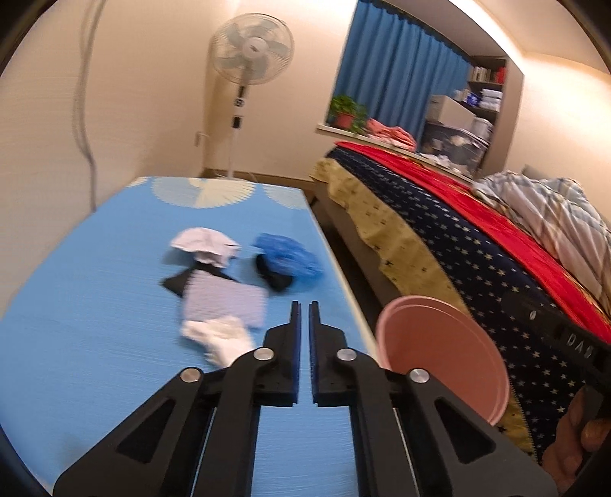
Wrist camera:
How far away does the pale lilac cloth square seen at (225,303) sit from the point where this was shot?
23.4 cm.
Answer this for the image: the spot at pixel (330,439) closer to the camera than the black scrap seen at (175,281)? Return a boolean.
True
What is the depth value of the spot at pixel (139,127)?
44.4 cm.
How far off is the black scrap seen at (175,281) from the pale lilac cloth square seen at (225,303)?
8.4 cm.
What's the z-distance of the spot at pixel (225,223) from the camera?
41.1 cm.
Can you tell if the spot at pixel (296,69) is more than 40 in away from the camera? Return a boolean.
True
